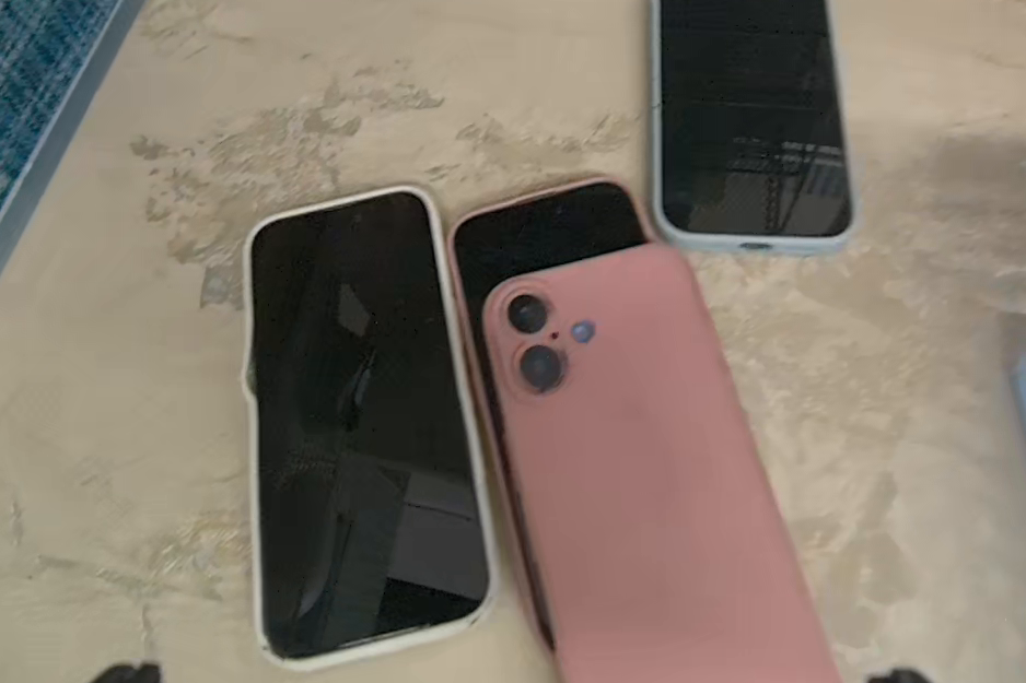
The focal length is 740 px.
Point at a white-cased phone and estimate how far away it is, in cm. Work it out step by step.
Pixel: (365, 423)
Opposite edges: (348, 199), (377, 646)
Size in pixels = sqrt((377 - 348)^2 + (646 - 199)^2) = 448 px
Physical size: about 14.7 cm
Depth = focal length * physical size / size in pixels = 740 * 14.7 / 448 = 24.3 cm
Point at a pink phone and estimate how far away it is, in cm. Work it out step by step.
Pixel: (657, 538)
Opposite edges: (535, 556), (774, 497)
Size in pixels = sqrt((774 - 535)^2 + (556 - 497)^2) = 246 px
Physical size: about 7.3 cm
Depth = focal length * physical size / size in pixels = 740 * 7.3 / 246 = 22.0 cm
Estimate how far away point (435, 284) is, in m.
0.27
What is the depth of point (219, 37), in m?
0.33
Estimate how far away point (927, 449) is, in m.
0.24
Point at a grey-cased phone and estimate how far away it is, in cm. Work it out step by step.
Pixel: (751, 83)
Opposite edges: (650, 91), (839, 91)
Size in pixels = 839 - 650 = 189 px
Physical size: about 7.2 cm
Depth = focal length * physical size / size in pixels = 740 * 7.2 / 189 = 28.2 cm
